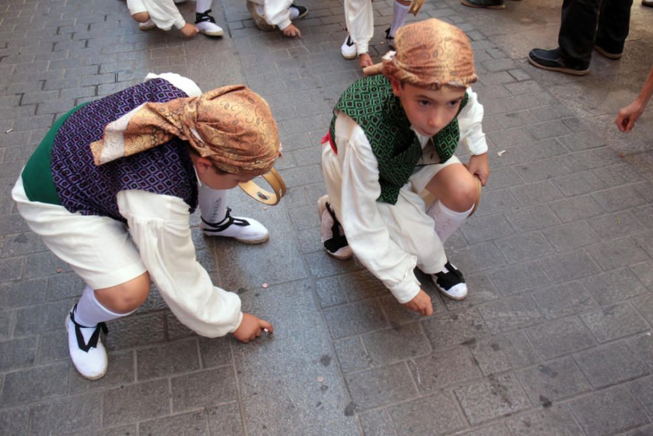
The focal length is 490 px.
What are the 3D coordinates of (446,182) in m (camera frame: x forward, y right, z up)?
(2.09, 0.51, 0.15)

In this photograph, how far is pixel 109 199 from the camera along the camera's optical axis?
1657mm

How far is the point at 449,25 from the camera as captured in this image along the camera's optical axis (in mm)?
1552

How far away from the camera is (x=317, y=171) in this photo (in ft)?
9.89

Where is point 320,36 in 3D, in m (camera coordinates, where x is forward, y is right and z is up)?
(4.39, -0.05, 1.64)

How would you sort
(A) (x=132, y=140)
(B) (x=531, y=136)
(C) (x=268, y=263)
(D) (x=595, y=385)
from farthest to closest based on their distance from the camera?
(B) (x=531, y=136), (C) (x=268, y=263), (D) (x=595, y=385), (A) (x=132, y=140)

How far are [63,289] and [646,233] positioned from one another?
302cm

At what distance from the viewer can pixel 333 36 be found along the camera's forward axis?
14.4 feet

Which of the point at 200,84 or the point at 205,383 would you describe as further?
the point at 200,84

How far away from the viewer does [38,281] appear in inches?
93.8

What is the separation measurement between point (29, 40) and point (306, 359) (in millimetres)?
4111

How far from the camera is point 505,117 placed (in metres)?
3.41

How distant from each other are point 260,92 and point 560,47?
2387 millimetres

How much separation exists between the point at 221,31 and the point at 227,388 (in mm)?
3352

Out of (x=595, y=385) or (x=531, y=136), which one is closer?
(x=595, y=385)

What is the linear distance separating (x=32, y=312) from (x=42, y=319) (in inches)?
2.9

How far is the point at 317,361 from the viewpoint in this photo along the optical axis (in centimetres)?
212

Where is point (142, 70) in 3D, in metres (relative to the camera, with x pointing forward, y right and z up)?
(3.95, -1.50, 1.20)

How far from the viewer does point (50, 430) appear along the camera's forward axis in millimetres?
1898

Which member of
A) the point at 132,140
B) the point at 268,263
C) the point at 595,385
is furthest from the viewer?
the point at 268,263

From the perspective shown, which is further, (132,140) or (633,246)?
(633,246)

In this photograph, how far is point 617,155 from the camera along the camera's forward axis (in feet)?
10.2

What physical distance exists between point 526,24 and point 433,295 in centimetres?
330
